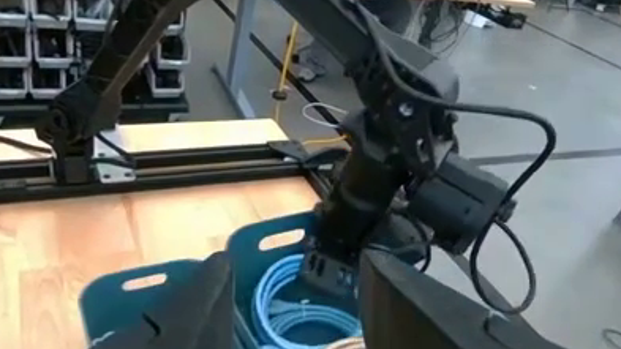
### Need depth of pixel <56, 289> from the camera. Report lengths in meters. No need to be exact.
0.55

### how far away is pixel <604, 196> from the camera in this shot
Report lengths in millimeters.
3158

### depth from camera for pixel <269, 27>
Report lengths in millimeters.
4005

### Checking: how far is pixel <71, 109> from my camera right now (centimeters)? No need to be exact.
60

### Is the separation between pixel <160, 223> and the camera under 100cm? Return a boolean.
True

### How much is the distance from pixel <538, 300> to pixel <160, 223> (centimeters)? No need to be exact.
197

